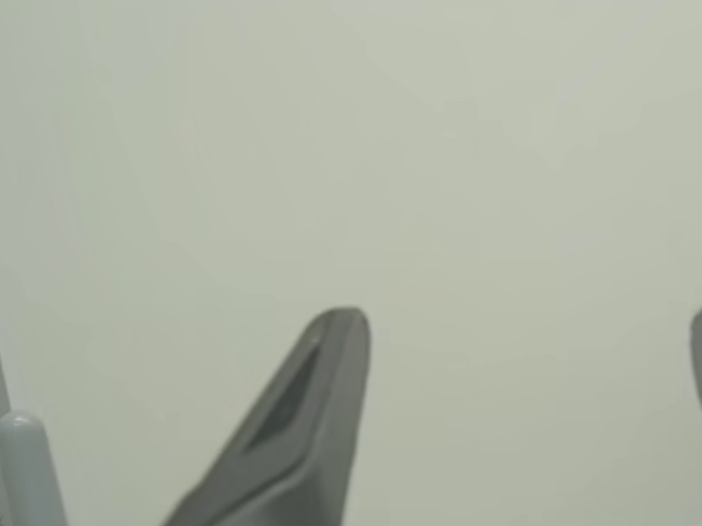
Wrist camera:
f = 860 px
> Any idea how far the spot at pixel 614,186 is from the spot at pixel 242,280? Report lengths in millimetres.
328 mm
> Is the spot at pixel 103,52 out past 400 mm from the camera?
Yes
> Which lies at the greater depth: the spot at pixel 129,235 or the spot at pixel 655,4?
The spot at pixel 129,235
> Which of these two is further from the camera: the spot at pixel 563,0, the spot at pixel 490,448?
The spot at pixel 490,448
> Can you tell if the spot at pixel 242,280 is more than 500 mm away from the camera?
Yes
